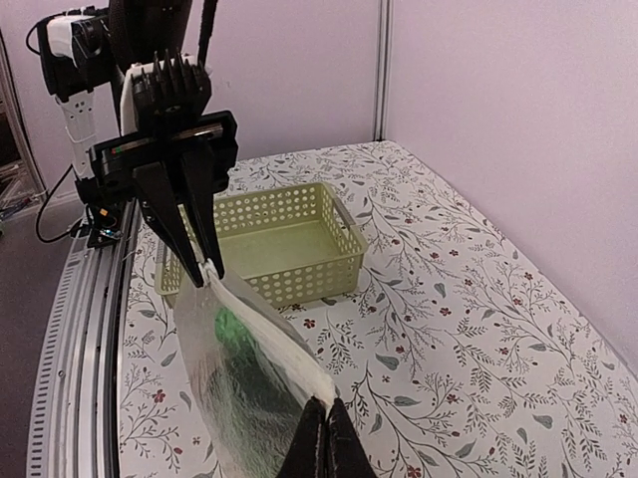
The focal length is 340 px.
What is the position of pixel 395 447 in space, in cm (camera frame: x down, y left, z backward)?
(23.2, -8.3, -32.0)

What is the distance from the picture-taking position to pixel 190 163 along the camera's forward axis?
0.197m

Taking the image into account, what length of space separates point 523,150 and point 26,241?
1.106 metres

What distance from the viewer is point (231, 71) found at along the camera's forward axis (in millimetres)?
773

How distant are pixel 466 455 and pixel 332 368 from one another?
19.7 cm

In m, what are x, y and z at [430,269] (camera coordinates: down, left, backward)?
(0.053, -0.182, -0.545)

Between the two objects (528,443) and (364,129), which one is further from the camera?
(364,129)

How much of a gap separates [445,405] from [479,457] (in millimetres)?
80

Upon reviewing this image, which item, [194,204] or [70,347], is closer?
[194,204]

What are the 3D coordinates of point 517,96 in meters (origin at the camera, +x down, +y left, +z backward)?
(-0.256, -0.358, -0.509)

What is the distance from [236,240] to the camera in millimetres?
605

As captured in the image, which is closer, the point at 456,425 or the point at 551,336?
the point at 456,425

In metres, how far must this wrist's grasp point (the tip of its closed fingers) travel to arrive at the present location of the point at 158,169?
0.164

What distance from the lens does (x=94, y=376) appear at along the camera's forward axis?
373 millimetres

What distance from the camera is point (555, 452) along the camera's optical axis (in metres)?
0.283

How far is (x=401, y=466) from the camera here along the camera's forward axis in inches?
11.87

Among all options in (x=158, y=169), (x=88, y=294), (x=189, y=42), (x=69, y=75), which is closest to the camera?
(x=158, y=169)

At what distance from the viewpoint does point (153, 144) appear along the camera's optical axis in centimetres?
18.9

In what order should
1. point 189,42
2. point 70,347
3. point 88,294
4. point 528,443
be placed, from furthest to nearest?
1. point 189,42
2. point 88,294
3. point 70,347
4. point 528,443

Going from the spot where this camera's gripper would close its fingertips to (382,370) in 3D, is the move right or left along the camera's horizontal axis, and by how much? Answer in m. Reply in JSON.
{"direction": "right", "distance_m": 0.076}

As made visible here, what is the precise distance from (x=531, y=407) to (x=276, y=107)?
87.7 centimetres

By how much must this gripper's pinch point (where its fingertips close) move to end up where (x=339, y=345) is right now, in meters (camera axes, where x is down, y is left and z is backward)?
(0.090, -0.024, -0.341)

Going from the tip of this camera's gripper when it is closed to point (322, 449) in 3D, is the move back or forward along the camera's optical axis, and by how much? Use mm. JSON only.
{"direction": "back", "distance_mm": 21}

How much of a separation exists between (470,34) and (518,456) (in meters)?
0.729

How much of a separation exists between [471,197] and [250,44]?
2.129 feet

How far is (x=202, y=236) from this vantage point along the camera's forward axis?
0.201 m

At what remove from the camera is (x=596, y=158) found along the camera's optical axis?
391 mm
